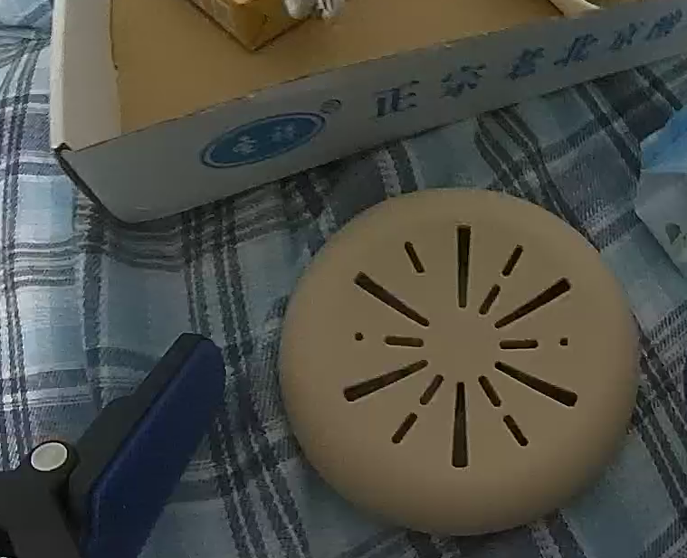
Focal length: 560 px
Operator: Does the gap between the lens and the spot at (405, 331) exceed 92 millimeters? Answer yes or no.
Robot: yes
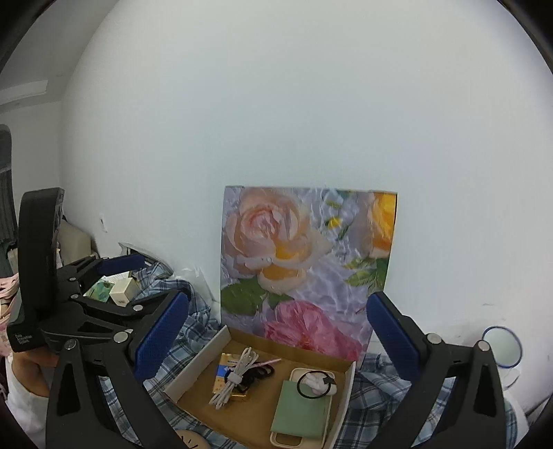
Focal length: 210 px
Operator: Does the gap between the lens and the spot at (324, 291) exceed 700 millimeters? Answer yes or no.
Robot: no
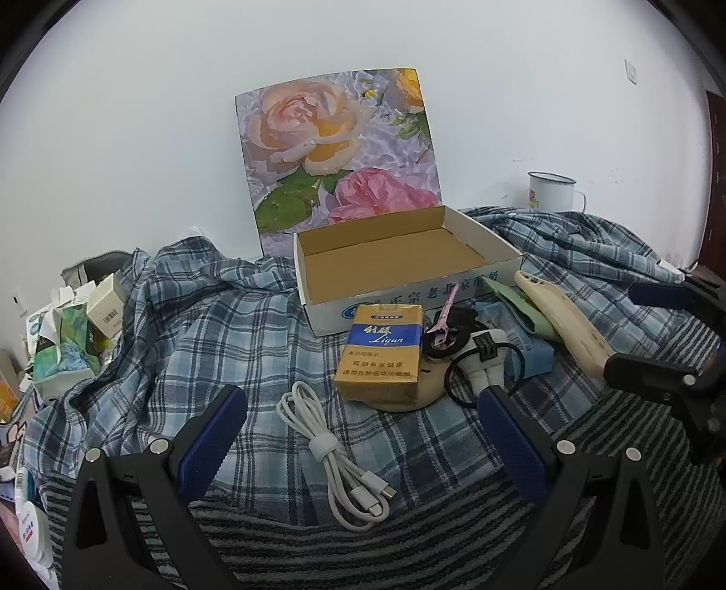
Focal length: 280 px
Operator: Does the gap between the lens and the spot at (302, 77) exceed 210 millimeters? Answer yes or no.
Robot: yes
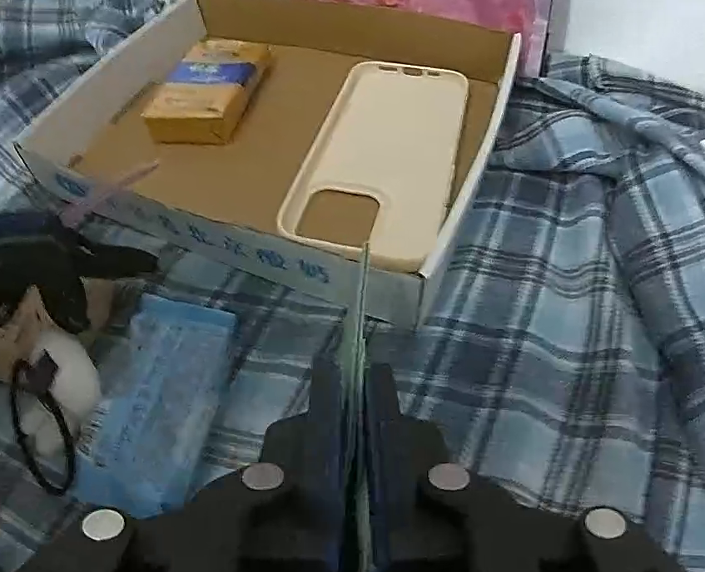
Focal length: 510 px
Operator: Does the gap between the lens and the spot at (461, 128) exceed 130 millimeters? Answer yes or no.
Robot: yes
